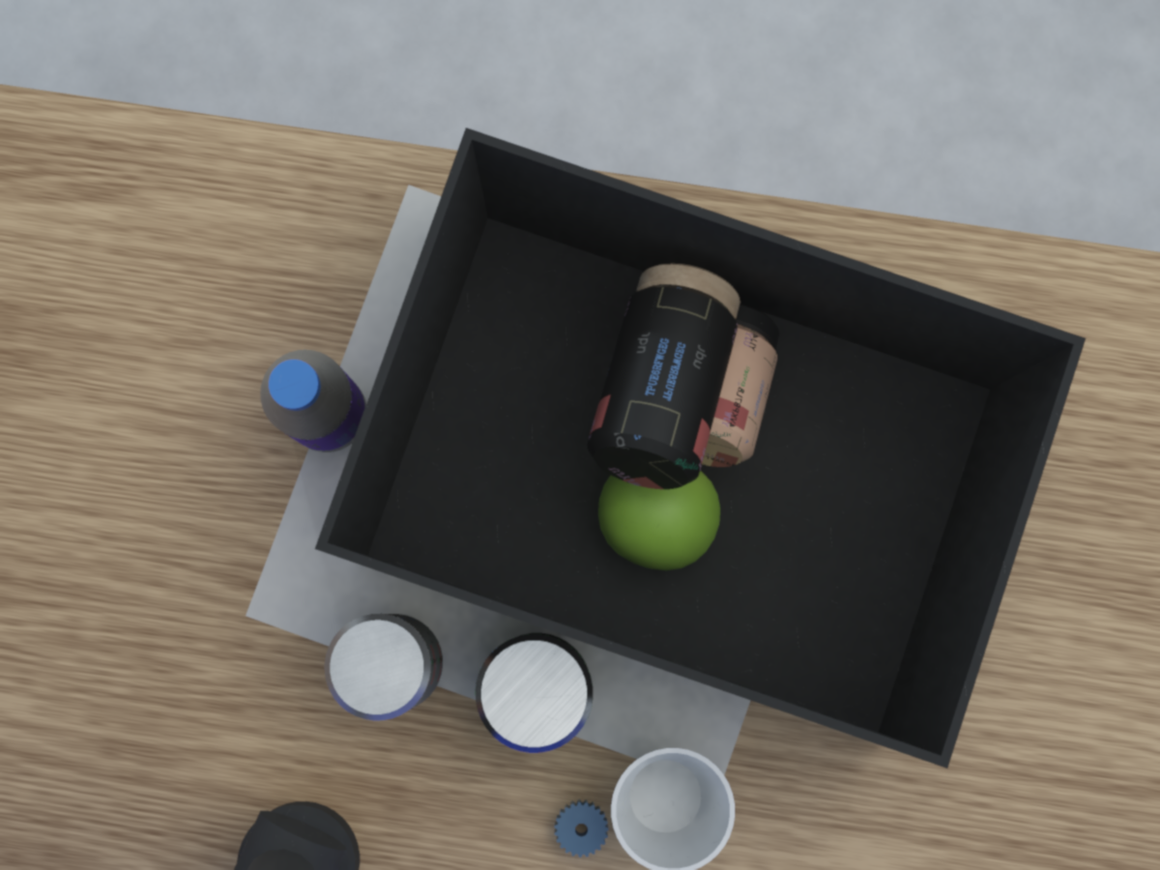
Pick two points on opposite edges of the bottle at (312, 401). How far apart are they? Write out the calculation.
Actual size ≈ 5.4 cm
Edge pixels: (289, 436), (337, 365)
Apparent size = sqrt((337 - 289)^2 + (436 - 365)^2) = 86 px
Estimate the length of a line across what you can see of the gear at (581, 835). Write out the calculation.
Actual size ≈ 3.6 cm
Edge pixels: (581, 801), (581, 855)
Apparent size = 855 - 801 = 54 px
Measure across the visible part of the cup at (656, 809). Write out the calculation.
Actual size ≈ 7.8 cm
Edge pixels: (611, 809), (734, 809)
Apparent size = 734 - 611 = 123 px
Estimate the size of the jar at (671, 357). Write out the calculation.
Actual size ≈ 14.0 cm
Edge pixels: (635, 485), (697, 268)
Apparent size = sqrt((697 - 635)^2 + (485 - 268)^2) = 226 px
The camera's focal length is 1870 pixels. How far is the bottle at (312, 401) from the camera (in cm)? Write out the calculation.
Distance from the camera = focal length * actual size / apparent size = 1870 * 5.4 / 86 = 117.4 cm
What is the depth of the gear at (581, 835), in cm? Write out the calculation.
Distance from the camera = focal length * actual size / apparent size = 1870 * 3.6 / 54 = 124.7 cm
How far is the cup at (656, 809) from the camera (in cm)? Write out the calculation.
Distance from the camera = focal length * actual size / apparent size = 1870 * 7.8 / 123 = 118.6 cm
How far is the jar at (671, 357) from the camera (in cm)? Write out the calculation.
Distance from the camera = focal length * actual size / apparent size = 1870 * 14.0 / 226 = 115.8 cm
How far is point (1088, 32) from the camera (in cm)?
195.4
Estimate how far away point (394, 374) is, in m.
1.110
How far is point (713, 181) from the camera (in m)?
1.937
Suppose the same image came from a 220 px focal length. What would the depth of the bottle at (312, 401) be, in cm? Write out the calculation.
Distance from the camera = focal length * actual size / apparent size = 220 * 5.4 / 86 = 13.8 cm
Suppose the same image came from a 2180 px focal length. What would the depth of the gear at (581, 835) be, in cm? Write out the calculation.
Distance from the camera = focal length * actual size / apparent size = 2180 * 3.6 / 54 = 145.3 cm
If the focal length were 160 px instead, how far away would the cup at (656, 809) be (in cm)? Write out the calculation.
Distance from the camera = focal length * actual size / apparent size = 160 * 7.8 / 123 = 10.1 cm
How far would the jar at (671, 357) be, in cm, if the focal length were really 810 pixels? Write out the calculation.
Distance from the camera = focal length * actual size / apparent size = 810 * 14.0 / 226 = 50.2 cm
